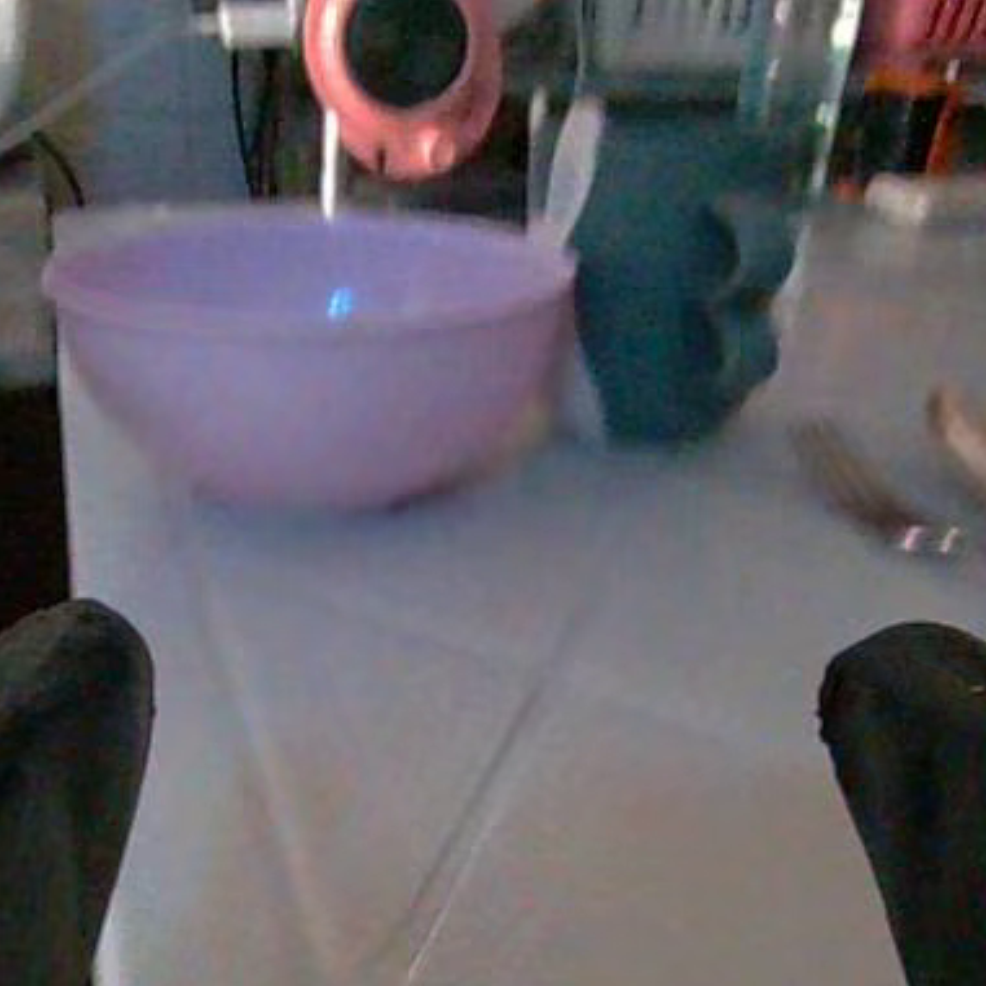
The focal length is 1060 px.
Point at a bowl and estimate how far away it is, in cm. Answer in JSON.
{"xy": [296, 358], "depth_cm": 23.6}
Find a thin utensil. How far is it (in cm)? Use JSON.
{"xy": [832, 461], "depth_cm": 31.3}
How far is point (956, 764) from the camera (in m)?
0.080
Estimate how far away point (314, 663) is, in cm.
22.4
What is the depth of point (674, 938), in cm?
15.8
